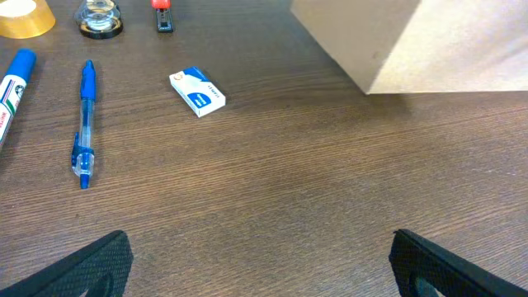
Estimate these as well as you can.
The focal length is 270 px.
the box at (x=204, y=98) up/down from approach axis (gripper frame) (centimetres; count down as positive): -0.4
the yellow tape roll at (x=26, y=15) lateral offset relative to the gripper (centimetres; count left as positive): 24.6
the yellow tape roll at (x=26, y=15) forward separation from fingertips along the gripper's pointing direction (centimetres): 23.7
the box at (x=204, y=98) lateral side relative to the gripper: left
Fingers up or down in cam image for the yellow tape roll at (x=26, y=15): up
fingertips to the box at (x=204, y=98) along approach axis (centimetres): 17.5
